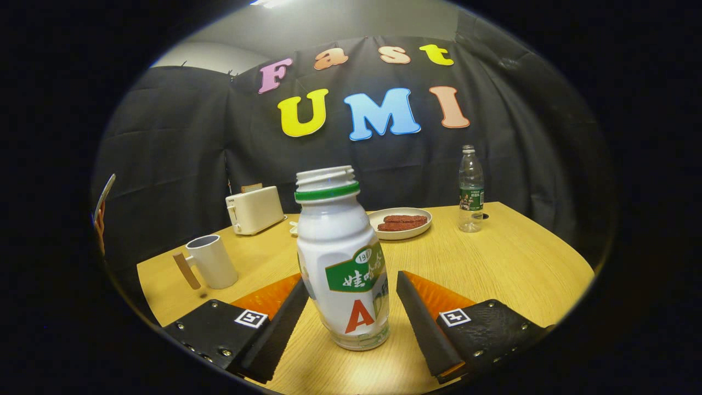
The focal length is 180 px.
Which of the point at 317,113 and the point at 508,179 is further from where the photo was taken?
the point at 317,113

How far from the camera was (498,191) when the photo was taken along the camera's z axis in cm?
69.5

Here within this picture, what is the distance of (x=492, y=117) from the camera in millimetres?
612

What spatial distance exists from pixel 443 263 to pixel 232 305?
300mm

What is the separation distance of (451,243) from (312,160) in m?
0.815

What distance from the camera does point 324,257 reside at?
0.300 ft

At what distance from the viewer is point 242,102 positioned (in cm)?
96.4

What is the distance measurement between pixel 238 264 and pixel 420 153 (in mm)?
858

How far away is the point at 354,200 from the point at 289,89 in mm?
1240

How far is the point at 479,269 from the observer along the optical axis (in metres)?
0.213

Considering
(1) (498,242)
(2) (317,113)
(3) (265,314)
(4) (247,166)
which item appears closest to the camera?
(3) (265,314)

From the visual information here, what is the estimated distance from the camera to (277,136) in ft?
3.110

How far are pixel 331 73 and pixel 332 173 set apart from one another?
3.741ft

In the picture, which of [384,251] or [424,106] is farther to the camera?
[424,106]

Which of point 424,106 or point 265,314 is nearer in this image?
point 265,314

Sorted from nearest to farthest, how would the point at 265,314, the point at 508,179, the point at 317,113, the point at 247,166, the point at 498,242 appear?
1. the point at 265,314
2. the point at 498,242
3. the point at 508,179
4. the point at 317,113
5. the point at 247,166

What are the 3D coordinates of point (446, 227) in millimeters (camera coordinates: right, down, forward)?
(235, 68, 419)

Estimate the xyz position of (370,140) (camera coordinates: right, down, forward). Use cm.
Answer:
(7.2, -35.9, 82.3)

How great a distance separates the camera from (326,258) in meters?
0.091

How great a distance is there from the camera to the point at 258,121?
3.162 ft

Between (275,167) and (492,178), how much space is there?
1199 millimetres

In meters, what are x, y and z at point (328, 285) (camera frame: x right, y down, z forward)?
(-0.016, 0.054, 0.094)

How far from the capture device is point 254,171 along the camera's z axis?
101.6 centimetres
